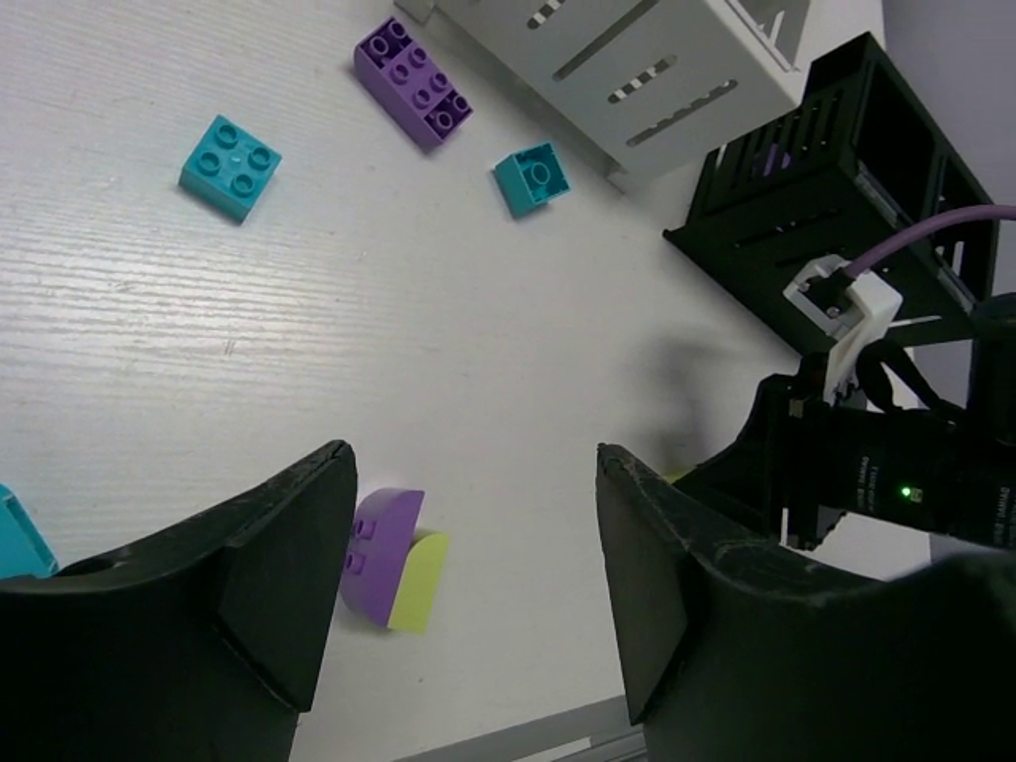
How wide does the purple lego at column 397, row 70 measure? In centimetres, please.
roughly 3.5 cm
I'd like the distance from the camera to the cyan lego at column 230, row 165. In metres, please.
roughly 0.274 m
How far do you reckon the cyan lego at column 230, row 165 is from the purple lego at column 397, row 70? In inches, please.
roughly 4.2 in
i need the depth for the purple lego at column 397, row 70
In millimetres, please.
roughly 324 mm
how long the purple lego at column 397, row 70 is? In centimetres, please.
roughly 6.1 cm
